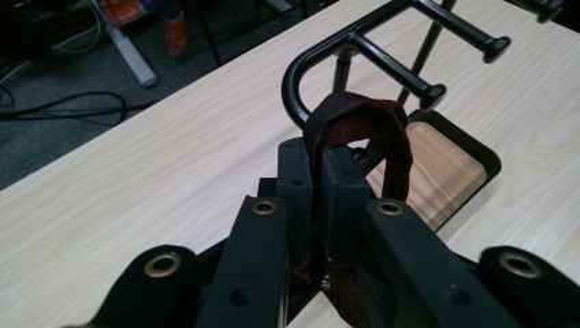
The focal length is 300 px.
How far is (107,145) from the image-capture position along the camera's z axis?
1.162ft

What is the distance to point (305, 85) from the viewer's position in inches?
15.45

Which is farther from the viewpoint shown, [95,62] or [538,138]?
[95,62]

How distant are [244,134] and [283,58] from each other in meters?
0.14

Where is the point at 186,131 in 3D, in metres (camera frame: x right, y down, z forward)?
(-0.124, -0.038, 0.360)

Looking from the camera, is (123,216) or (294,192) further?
(123,216)

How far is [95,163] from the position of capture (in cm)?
34.2

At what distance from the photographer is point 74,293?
0.876ft

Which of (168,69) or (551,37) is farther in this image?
(168,69)

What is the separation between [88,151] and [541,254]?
486 millimetres

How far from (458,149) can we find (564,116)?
14.9 cm

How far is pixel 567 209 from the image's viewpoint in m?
0.29

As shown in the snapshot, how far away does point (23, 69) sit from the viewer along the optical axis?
1.42 m

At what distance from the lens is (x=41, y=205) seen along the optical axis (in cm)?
31.6

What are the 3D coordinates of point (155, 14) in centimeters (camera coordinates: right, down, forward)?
(-70.2, -78.6, 154.7)

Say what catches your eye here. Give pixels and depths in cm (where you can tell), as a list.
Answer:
- black rack (315, 53)
- pegs (426, 92): 11.1 cm

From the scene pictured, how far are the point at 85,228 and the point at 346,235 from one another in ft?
1.02

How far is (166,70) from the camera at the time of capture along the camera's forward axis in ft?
4.46
